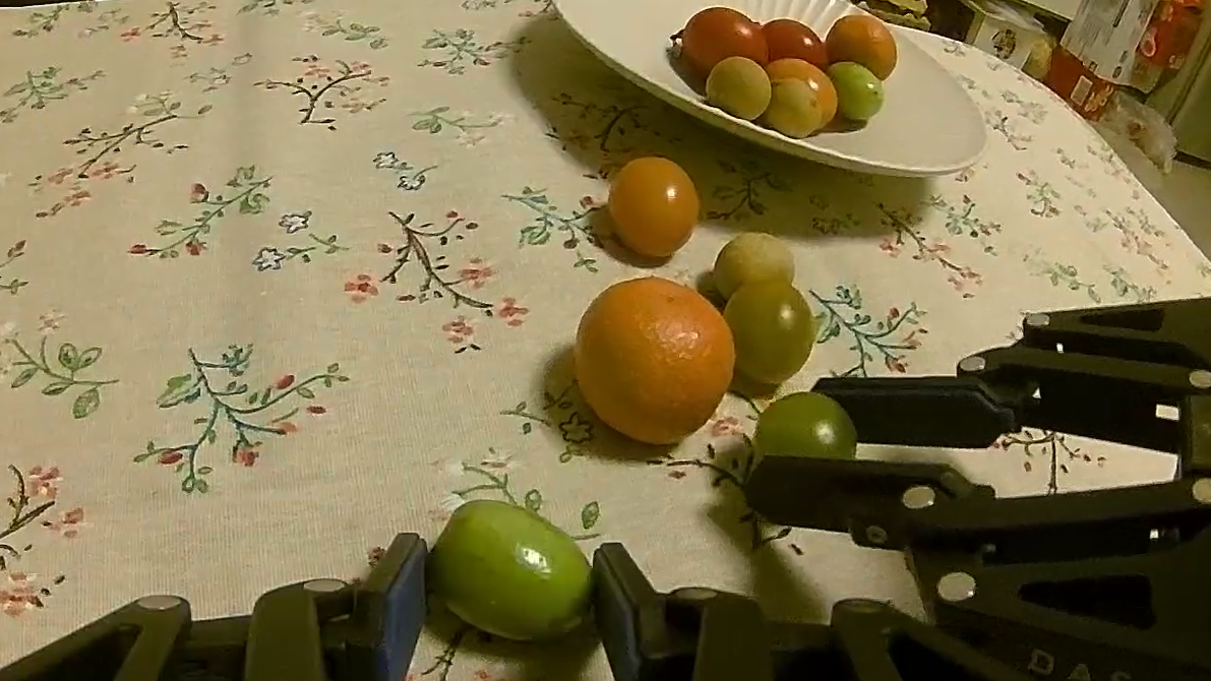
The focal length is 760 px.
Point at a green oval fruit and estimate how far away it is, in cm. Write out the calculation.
Pixel: (511, 574)
Endpoints: (439, 537), (585, 610)
Span in pixels = √((585 − 439)² + (610 − 537)²) = 163 px
True span ≈ 3.2 cm
Distance = focal length × true span ÷ span in pixels = 760 × 3.2 ÷ 163 = 14.9 cm
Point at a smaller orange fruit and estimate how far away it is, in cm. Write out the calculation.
Pixel: (653, 207)
Endpoints: (619, 171), (686, 239)
Span in pixels = √((686 − 619)² + (239 − 171)²) = 95 px
True span ≈ 3.1 cm
Distance = focal length × true span ÷ span in pixels = 760 × 3.1 ÷ 95 = 24.8 cm
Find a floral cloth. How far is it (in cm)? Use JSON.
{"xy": [195, 295], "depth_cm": 20.8}
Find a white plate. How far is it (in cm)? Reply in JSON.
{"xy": [624, 1], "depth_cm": 32.7}
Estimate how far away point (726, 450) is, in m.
0.199
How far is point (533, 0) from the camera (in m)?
0.364
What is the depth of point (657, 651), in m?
0.102
